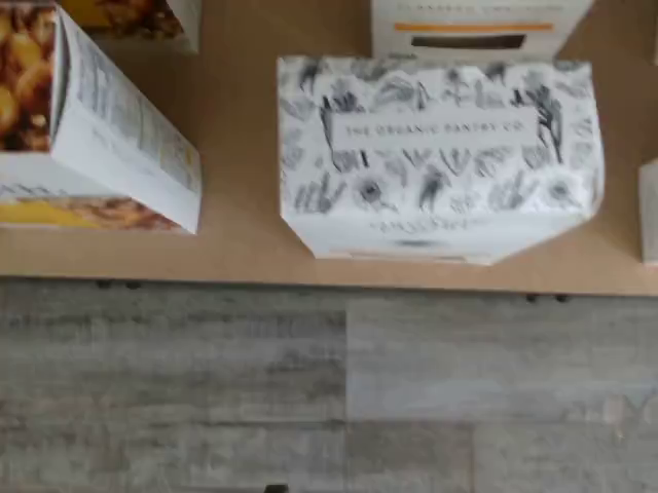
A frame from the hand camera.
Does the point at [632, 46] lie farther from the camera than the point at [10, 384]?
No
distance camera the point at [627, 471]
46.6 cm
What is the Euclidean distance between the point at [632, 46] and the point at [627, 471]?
30.8 cm
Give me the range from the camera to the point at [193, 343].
49.3 cm
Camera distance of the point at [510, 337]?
48.3 cm
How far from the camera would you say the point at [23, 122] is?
22.6 cm
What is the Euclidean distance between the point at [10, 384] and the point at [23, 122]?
34.2 cm
